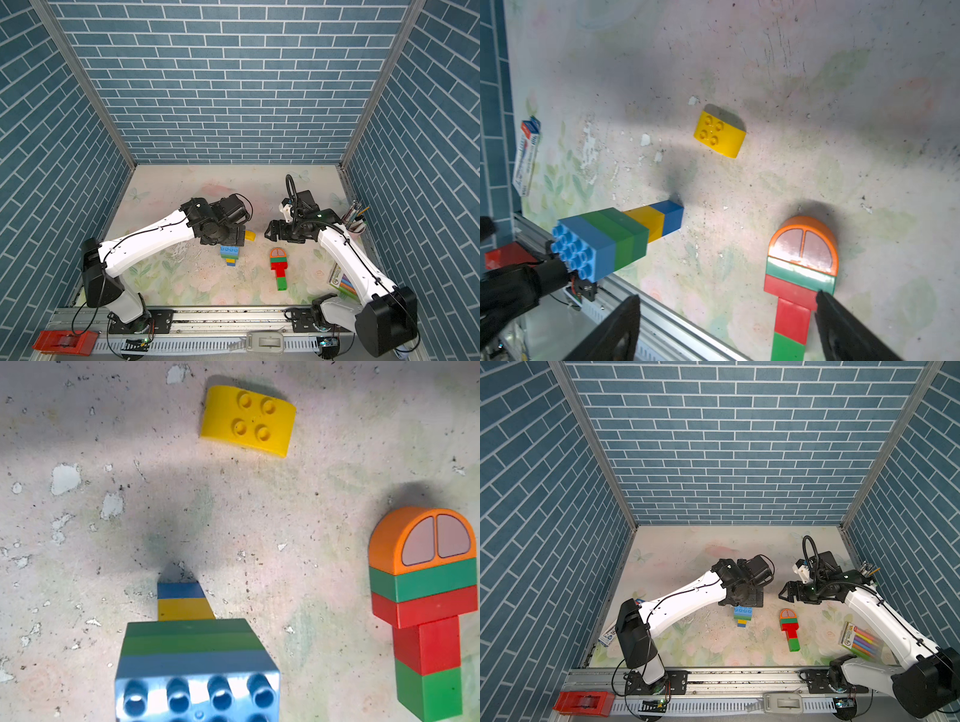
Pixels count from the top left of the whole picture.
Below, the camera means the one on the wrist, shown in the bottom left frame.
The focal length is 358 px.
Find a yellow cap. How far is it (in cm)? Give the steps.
Position in the image: (247, 421)
Edge pixels: (205, 408), (291, 430)
Apparent span = √((291 - 205)² + (430 - 408)²) = 89 px
Real span ≈ 6.0 cm
Distance = focal length · real span / apparent span = 358 · 6.0 / 89 = 24.1 cm
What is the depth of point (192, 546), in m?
0.264
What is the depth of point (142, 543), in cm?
25.9
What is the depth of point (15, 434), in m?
0.238
